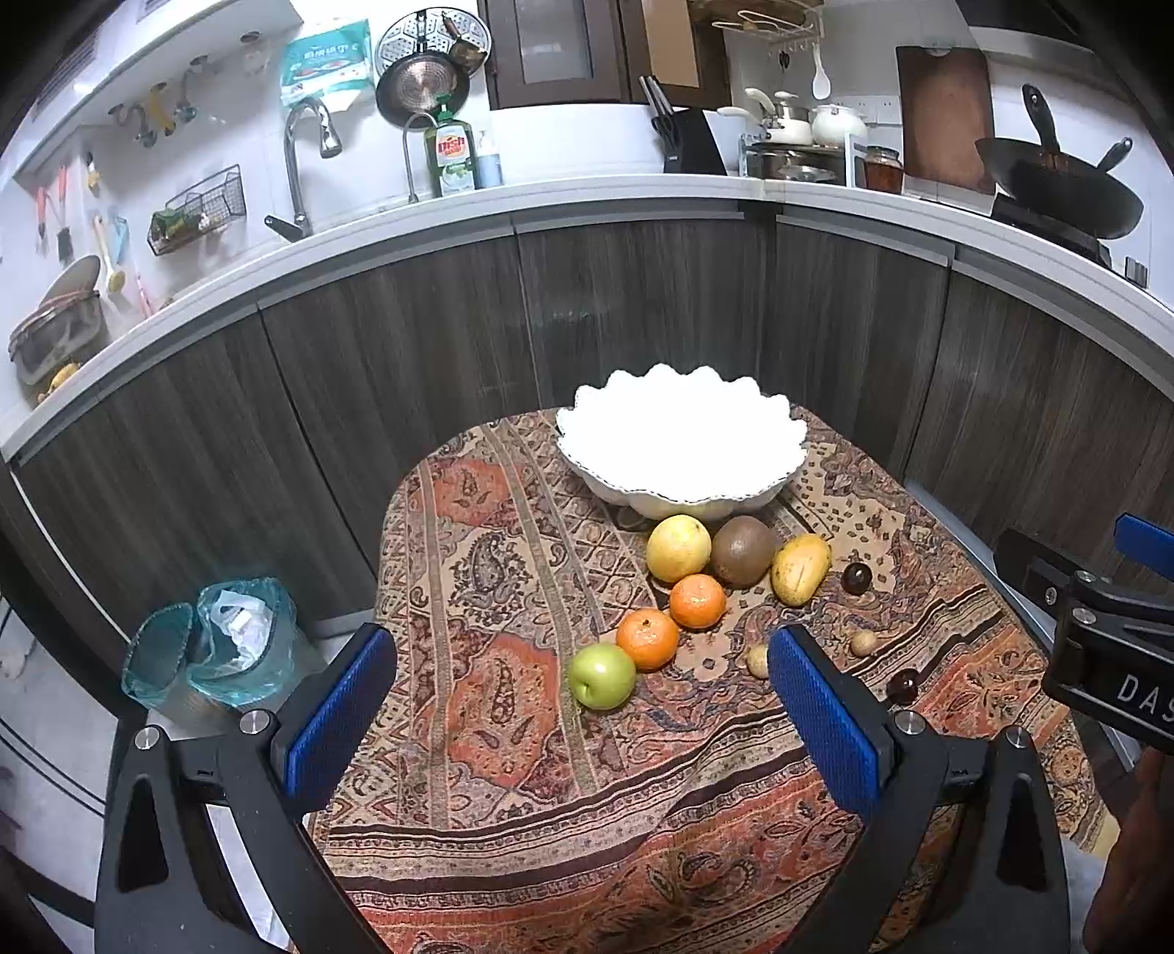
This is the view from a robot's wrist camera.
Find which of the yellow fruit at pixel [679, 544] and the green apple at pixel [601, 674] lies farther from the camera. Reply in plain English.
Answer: For the yellow fruit at pixel [679, 544] versus the green apple at pixel [601, 674], the deeper object is the yellow fruit.
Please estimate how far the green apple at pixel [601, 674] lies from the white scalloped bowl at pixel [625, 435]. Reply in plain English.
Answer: distance from the green apple at pixel [601, 674] to the white scalloped bowl at pixel [625, 435] is roughly 343 mm
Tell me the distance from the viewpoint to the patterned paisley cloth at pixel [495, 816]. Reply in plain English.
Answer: The patterned paisley cloth at pixel [495, 816] is at a depth of 243 mm.
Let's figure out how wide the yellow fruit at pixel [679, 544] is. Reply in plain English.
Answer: Measured across, the yellow fruit at pixel [679, 544] comes to 58 mm.
